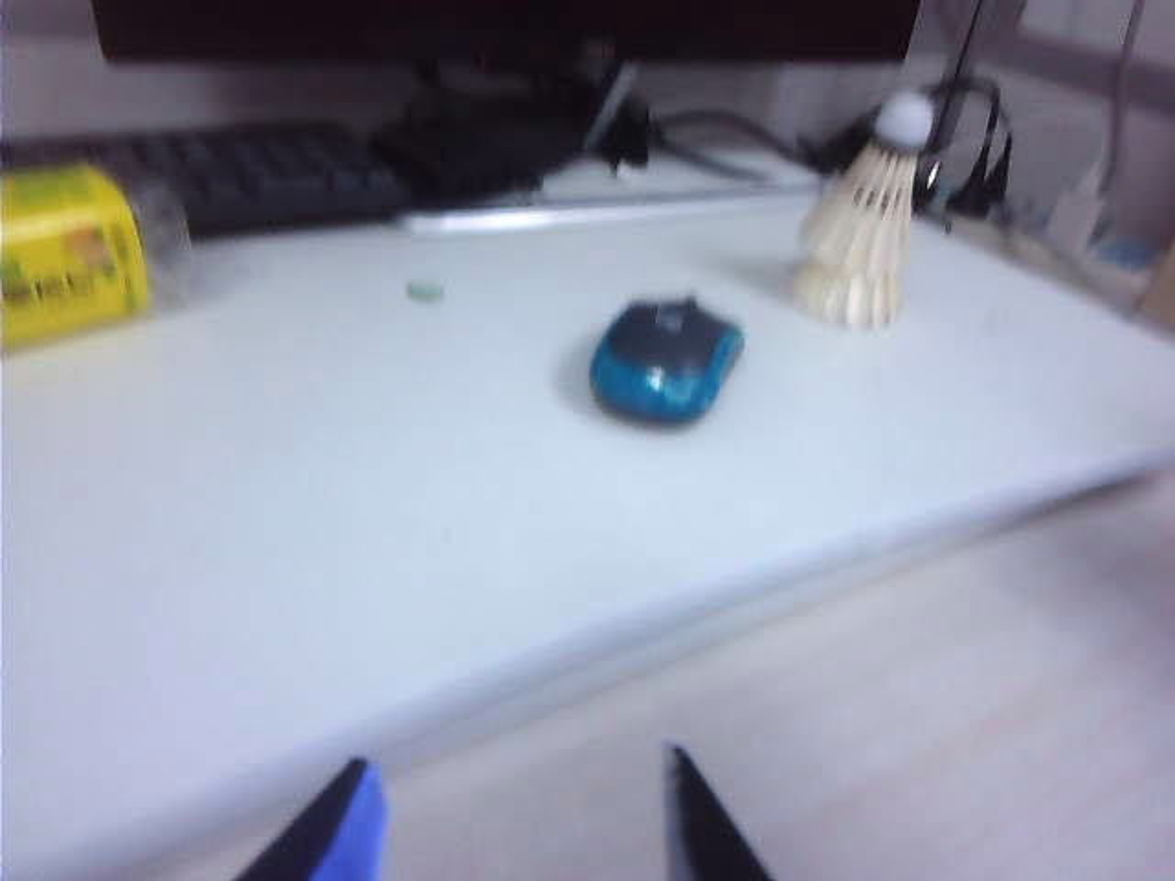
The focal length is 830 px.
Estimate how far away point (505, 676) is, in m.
0.237
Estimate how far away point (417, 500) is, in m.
0.289
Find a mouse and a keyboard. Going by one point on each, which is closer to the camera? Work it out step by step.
Mouse: pixel (663, 358), depth: about 33.1 cm
Keyboard: pixel (246, 178), depth: about 44.2 cm
Comparison: 33.1 < 44.2
Answer: mouse
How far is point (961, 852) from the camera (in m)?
0.267
